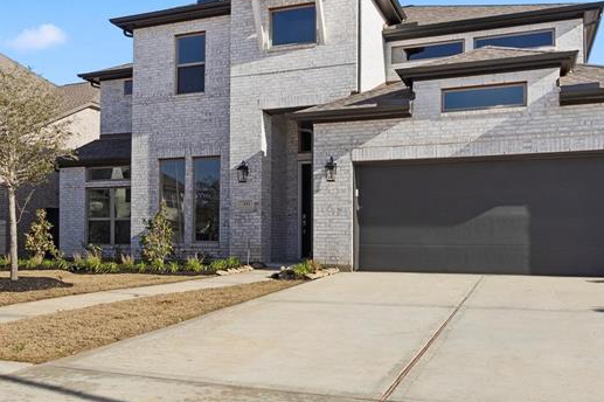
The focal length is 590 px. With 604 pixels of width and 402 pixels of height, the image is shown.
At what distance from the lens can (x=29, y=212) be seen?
72.3ft

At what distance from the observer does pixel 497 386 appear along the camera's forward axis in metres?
4.48

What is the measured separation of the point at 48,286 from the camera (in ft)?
38.4

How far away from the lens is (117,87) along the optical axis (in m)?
20.6

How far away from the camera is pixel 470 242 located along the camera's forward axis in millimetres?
13692

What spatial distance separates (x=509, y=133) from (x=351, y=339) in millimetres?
8588

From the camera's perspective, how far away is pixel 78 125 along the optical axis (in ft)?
78.9

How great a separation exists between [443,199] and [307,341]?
27.9ft

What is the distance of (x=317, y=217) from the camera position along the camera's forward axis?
48.1 ft

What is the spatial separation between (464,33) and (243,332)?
44.1ft

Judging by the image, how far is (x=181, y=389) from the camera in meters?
4.37

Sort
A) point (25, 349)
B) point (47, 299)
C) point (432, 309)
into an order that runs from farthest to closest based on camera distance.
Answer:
1. point (47, 299)
2. point (432, 309)
3. point (25, 349)

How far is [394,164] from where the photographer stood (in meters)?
14.4

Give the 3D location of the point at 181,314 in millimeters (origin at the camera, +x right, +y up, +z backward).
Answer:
(-1610, -1518, -7801)

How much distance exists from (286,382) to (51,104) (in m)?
10.4

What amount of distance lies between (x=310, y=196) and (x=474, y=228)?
5.36 meters

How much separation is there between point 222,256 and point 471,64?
825 centimetres

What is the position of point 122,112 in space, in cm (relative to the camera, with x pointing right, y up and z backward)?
(-631, 307, -2054)

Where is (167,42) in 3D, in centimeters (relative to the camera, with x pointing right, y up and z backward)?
(-409, 478, -1790)

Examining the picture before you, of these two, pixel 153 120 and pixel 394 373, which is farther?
pixel 153 120

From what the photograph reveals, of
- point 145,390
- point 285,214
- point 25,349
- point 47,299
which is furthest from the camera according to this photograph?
point 285,214

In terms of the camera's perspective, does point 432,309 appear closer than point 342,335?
No

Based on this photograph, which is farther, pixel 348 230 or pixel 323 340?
pixel 348 230
